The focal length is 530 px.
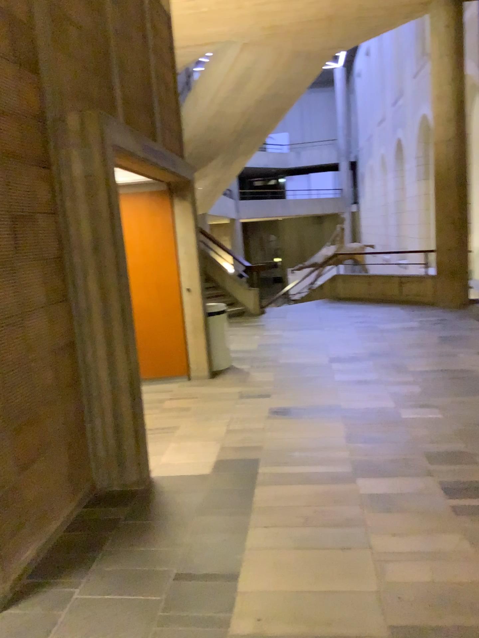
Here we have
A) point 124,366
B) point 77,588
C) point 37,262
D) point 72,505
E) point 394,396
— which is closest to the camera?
point 77,588

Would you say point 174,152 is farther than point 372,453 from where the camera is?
Yes

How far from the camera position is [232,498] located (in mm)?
3062

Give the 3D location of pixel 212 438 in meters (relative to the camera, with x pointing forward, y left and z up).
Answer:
(4.01, 0.20, -0.96)

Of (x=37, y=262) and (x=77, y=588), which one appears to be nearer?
(x=77, y=588)

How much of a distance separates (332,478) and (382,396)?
5.13 feet

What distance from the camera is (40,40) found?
287cm

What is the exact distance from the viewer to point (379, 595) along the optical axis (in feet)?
7.13

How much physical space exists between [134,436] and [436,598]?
75.0 inches

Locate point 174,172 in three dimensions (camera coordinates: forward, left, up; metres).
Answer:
(4.64, 0.56, 1.22)

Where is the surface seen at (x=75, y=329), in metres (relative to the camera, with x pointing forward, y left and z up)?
(3.17, 0.98, -0.10)

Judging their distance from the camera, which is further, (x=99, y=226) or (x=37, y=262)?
(x=99, y=226)

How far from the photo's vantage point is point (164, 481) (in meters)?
3.34

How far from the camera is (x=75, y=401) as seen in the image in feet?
10.3

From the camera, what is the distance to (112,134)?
3.19m

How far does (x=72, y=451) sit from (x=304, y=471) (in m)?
1.41

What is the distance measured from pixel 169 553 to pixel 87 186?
2.03 metres

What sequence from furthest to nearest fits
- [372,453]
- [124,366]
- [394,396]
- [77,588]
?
[394,396] → [372,453] → [124,366] → [77,588]

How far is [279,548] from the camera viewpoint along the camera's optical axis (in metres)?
2.53

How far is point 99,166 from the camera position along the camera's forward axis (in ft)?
10.2

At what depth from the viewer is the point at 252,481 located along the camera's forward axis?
3.26 meters

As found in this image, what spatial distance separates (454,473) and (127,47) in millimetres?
3900

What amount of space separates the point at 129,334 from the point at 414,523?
188cm
